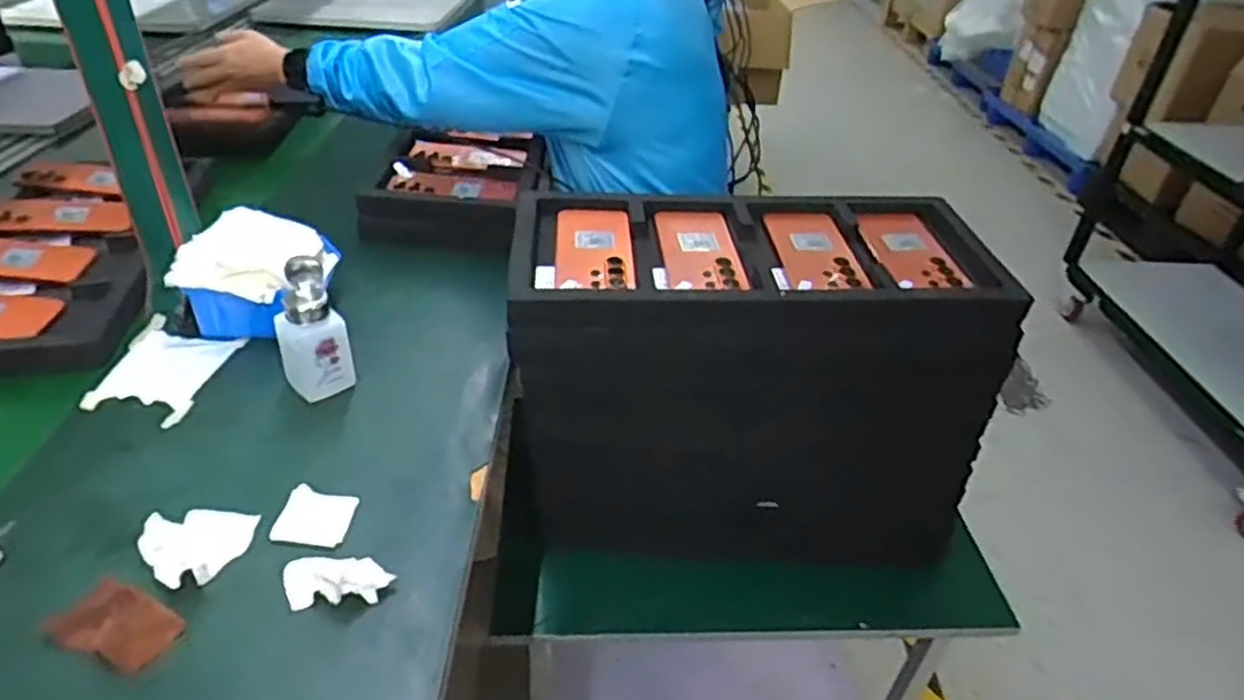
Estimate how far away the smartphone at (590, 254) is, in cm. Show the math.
Edges: (554, 254), (634, 254)
Actual span parallel to the image plane ≈ 8.1 cm
Span in pixels = 634 - 554 = 80 px
Focal length ≈ 750 px
Distance = focal length * actual span / span in pixels = 750 * 8.1 / 80 = 75.9 cm
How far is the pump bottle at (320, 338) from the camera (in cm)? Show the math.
Edges: (294, 257), (326, 399)
Actual span parallel to the image plane ≈ 13.9 cm
Span in pixels = sqrt((326 - 294)^2 + (399 - 257)^2) = 146 px
Distance = focal length * actual span / span in pixels = 750 * 13.9 / 146 = 71.4 cm
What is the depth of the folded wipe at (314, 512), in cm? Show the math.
Edges: (281, 510), (349, 527)
Actual span parallel to the image plane ≈ 5.7 cm
Span in pixels = sqrt((349 - 281)^2 + (527 - 510)^2) = 70 px
Distance = focal length * actual span / span in pixels = 750 * 5.7 / 70 = 61.1 cm
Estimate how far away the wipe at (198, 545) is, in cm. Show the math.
Edges: (136, 542), (255, 532)
Actual span parallel to the image plane ≈ 9.3 cm
Span in pixels = sqrt((255 - 136)^2 + (542 - 532)^2) = 119 px
Distance = focal length * actual span / span in pixels = 750 * 9.3 / 119 = 58.6 cm
